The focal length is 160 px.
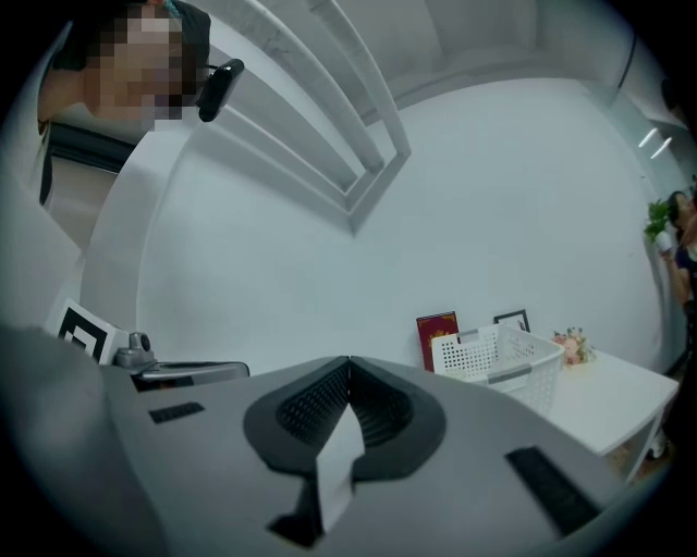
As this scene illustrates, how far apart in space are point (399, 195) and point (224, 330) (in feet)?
3.319

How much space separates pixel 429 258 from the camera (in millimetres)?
785

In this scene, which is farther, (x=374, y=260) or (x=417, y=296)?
(x=374, y=260)

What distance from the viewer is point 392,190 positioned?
2.984ft

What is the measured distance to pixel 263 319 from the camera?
0.411 m

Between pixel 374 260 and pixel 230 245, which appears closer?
pixel 230 245

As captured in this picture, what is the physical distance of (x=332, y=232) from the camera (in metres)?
0.829

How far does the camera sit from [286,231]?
1.858 ft

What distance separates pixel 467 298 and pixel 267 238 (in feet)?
2.875

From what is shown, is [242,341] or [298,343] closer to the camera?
[242,341]

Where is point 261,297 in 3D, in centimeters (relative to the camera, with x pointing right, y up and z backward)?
(-24.3, -6.3, -42.6)

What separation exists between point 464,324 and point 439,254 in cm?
36.8

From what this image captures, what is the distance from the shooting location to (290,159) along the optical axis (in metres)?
0.670

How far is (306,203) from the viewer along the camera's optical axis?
701mm

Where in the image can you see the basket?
(504, 362)

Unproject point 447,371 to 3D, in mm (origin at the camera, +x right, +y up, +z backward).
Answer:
(337, -333, -466)

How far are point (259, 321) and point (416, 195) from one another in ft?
3.122

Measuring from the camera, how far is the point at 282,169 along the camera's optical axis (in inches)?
24.02
